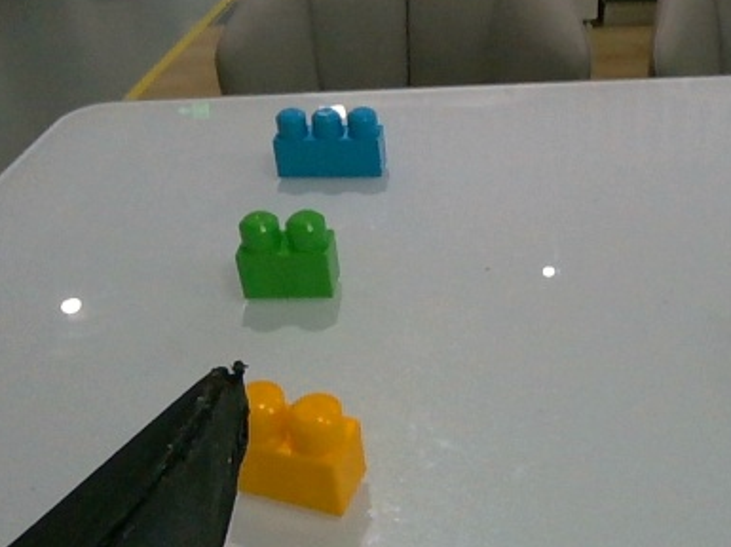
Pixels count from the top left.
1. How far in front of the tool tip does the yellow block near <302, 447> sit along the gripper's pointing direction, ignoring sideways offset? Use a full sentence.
The forward distance from the fingertips along the gripper's pointing direction to the yellow block near <302, 447> is 17.8 cm.
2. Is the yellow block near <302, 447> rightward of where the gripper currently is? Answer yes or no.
No.
